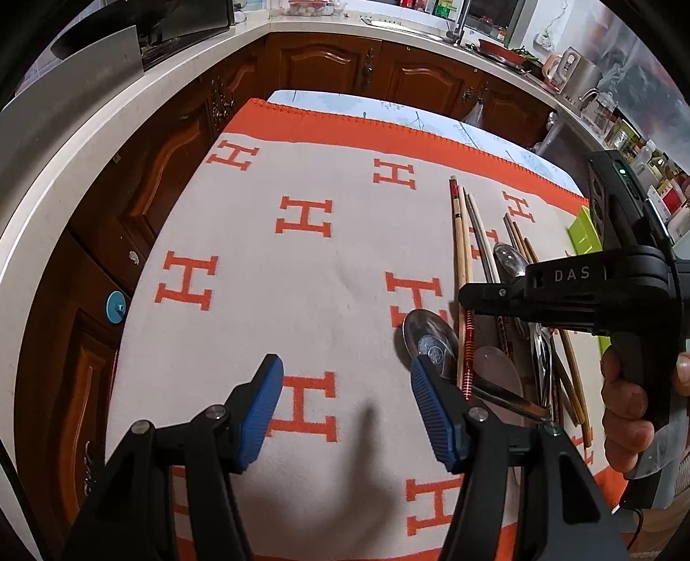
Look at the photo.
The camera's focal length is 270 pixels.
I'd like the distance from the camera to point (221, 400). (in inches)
5.7 in

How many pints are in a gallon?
There are eight pints in a gallon.

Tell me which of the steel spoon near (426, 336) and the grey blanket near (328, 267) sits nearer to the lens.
The steel spoon

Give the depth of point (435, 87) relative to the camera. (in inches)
28.7 in

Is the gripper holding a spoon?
No, the gripper's fingers are open and empty.

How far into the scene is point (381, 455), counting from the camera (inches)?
5.6 in

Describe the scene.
A gripper with two blue-padded fingers hovers over a table covered by a pale cloth with orange H-shaped patterns. Spoons and chopsticks lie on the right side of the cloth, where a hand holds another black device. Brown wooden cabinets and a light countertop curve around the background.

